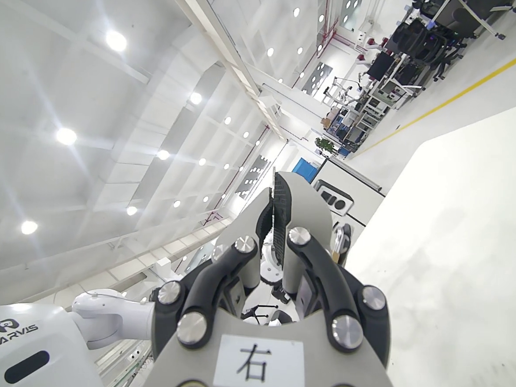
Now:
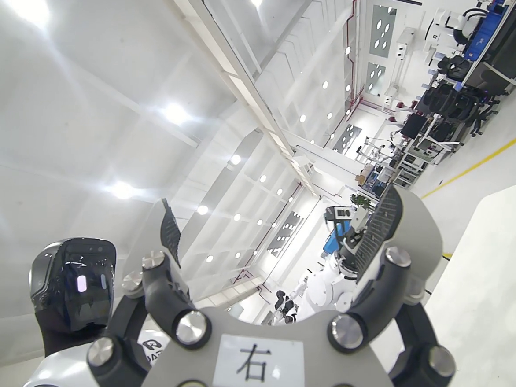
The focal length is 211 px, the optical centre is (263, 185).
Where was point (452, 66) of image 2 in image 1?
[426, 0]
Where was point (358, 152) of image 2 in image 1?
[325, 93]
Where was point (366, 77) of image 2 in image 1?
[341, 7]
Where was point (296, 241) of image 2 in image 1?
[263, 184]
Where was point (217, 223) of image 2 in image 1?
[181, 168]
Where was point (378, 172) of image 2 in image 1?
[343, 115]
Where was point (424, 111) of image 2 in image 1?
[393, 50]
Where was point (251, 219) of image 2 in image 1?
[217, 163]
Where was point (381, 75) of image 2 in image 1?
[358, 6]
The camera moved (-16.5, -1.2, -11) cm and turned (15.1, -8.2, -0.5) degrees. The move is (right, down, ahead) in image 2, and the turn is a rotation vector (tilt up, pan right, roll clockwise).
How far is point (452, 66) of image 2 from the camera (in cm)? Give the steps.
In image 1: (426, 0)
Lens distortion: too large to triangulate
Depth: about 286.1 cm
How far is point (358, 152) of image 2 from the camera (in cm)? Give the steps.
In image 1: (325, 93)
Lens distortion: small
Corrected for the turn = (325, 93) rotated by (-15.1, 8.2, 0.5) degrees = (354, 151)
Parallax in x = 354 - 358 = -4 px, too small to triangulate
Depth: about 602.1 cm
